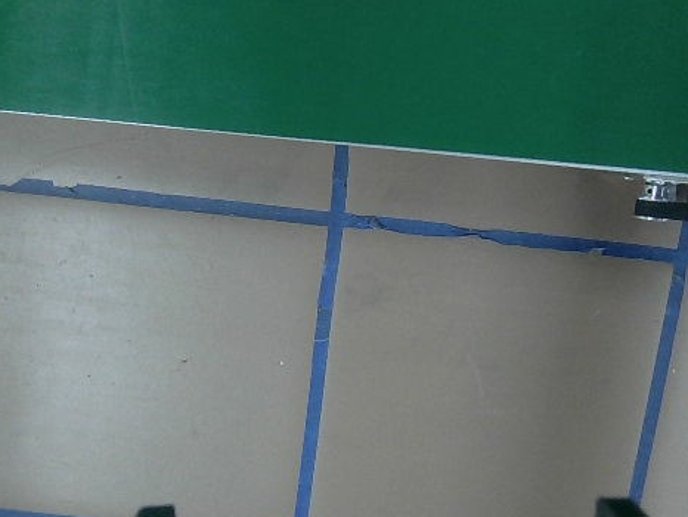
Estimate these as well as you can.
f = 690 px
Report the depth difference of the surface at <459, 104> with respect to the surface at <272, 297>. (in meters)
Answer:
-0.090
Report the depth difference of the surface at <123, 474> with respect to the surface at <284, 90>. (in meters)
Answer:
0.110
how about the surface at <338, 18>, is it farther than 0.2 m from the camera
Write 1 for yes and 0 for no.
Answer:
1
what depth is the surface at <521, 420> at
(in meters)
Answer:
0.490
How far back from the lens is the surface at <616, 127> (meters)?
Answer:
0.386
